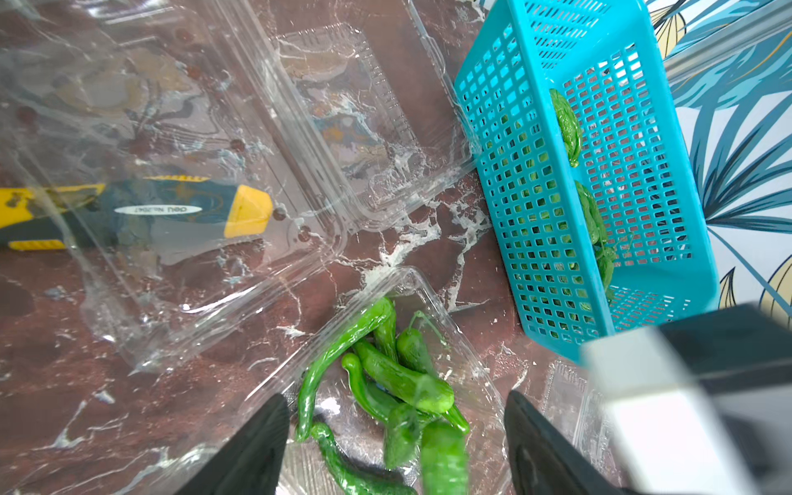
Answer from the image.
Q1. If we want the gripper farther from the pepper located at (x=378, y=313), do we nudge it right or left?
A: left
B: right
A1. B

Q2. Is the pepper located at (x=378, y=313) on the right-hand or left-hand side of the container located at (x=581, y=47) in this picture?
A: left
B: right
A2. A

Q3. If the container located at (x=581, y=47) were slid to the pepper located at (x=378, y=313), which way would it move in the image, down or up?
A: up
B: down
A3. B

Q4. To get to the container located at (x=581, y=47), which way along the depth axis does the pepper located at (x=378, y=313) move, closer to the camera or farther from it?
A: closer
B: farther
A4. B

